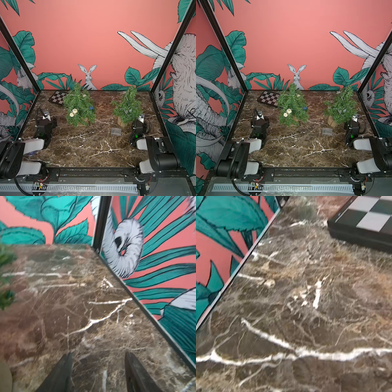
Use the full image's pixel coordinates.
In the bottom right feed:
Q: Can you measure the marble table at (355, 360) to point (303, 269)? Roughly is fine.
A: 14 centimeters
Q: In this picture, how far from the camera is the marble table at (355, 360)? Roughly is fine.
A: 21 centimeters
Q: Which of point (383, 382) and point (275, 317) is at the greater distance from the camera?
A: Point (275, 317)
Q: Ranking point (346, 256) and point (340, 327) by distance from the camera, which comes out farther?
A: Point (346, 256)
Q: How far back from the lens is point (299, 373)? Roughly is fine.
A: 22 centimeters
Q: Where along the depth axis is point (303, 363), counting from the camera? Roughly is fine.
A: 23 centimeters
